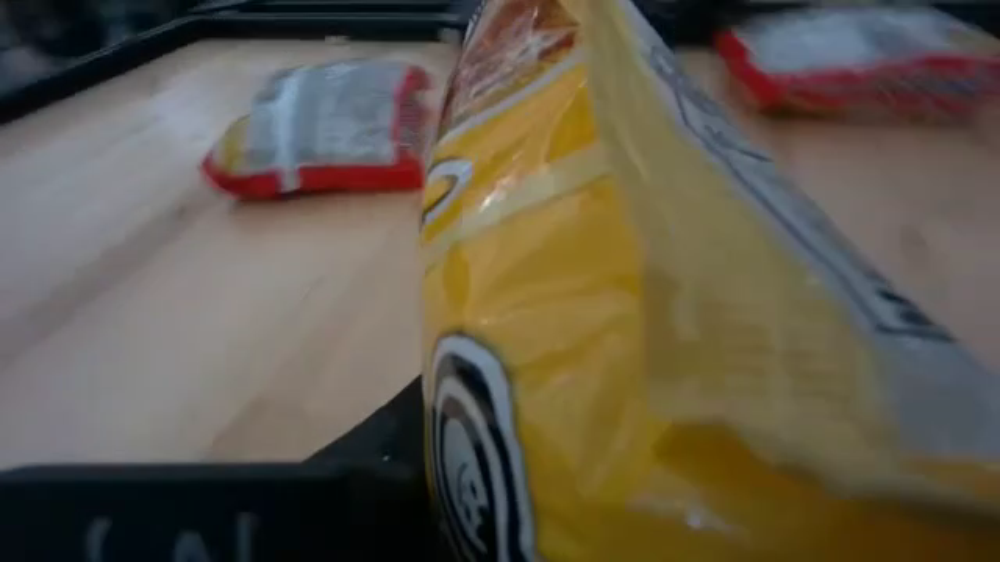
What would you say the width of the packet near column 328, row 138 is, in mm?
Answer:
Just about 116 millimeters.
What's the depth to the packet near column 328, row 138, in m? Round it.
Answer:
0.28 meters or so.
